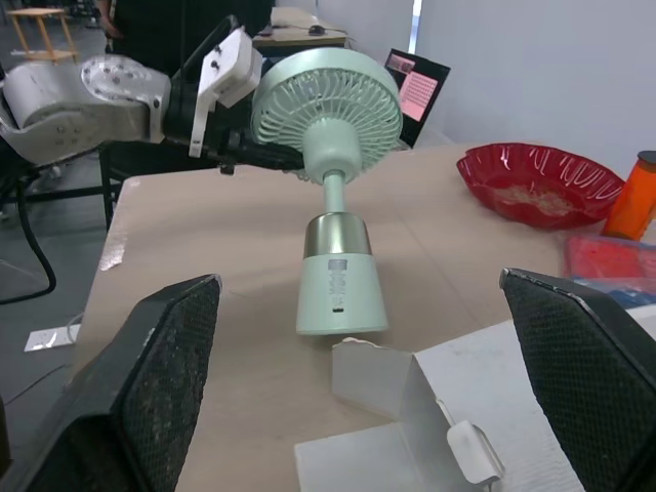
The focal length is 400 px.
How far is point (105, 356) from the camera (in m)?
0.063
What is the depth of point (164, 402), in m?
0.067
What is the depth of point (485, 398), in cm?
23.7
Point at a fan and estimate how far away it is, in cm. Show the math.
Position in the image: (326, 103)
Opposite edges: (321, 48), (340, 332)
Apparent size = √((340 - 321)² + (332 - 48)²) = 285 px
Actual size ≈ 23.1 cm
Depth = focal length · actual size / apparent size = 400 · 23.1 / 285 = 32.4 cm
